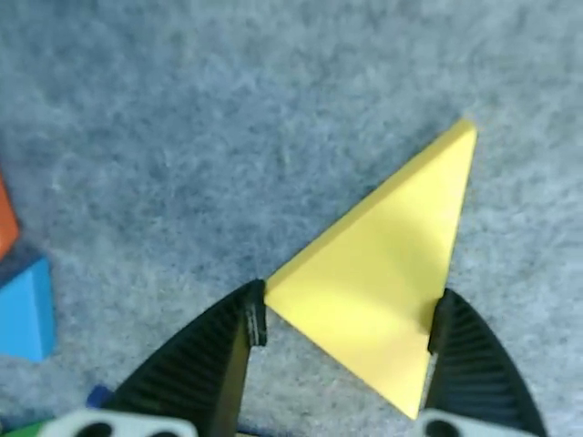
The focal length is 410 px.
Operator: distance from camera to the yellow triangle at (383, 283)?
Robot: Roughly 10.9 centimetres.
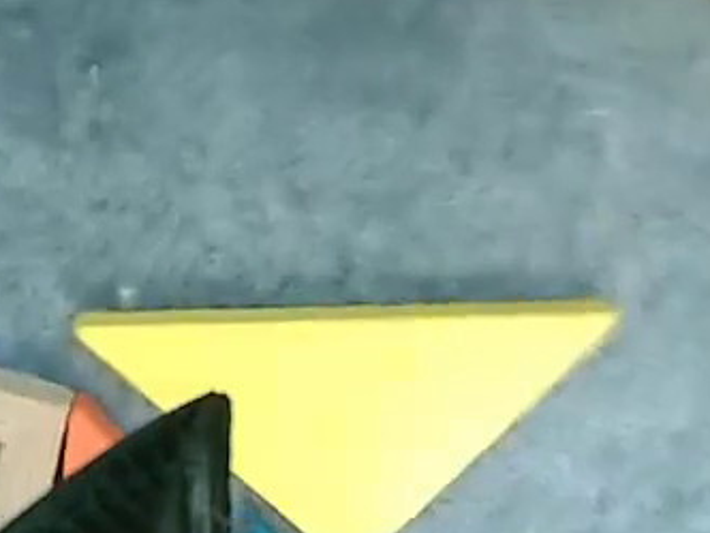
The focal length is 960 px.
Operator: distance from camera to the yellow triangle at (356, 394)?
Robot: Roughly 17.3 centimetres.
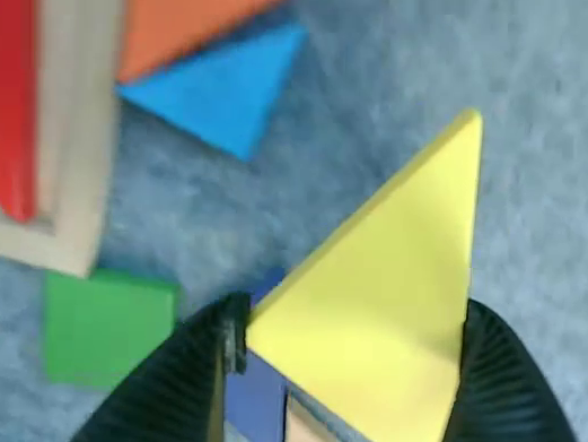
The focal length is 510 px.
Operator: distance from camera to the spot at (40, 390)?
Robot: Roughly 16.7 centimetres.
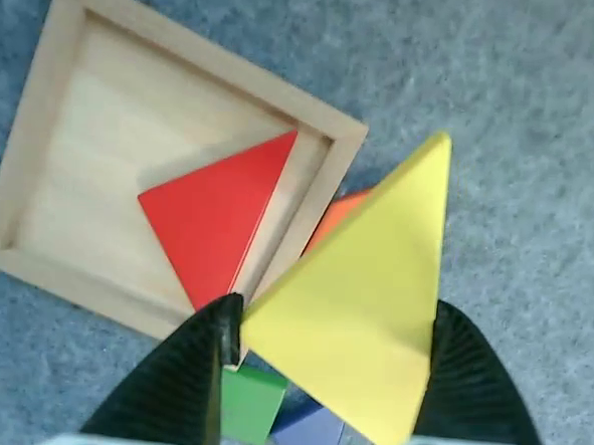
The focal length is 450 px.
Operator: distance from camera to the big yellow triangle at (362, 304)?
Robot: Roughly 10.8 centimetres.
